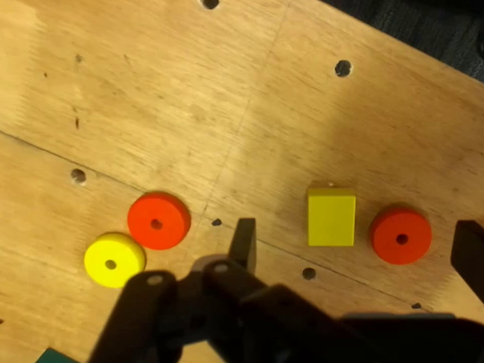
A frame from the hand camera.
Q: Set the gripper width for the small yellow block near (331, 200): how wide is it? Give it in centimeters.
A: Something like 2.7 centimetres.
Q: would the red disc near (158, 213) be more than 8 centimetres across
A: no
